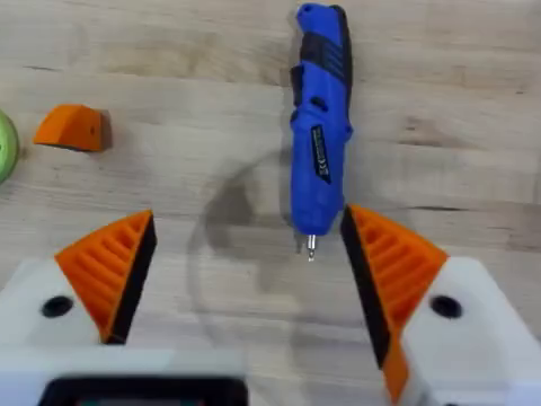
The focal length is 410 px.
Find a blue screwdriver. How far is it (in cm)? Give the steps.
Location: (317, 124)
Opposite edges: (292, 131), (352, 131)
Span in pixels = 352 − 292 = 60 px
Physical span ≈ 5.3 cm
Depth = focal length × physical span ÷ span in pixels = 410 × 5.3 ÷ 60 = 36.2 cm
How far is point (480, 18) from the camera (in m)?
0.39
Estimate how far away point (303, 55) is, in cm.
36.4
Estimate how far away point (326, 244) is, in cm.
40.0
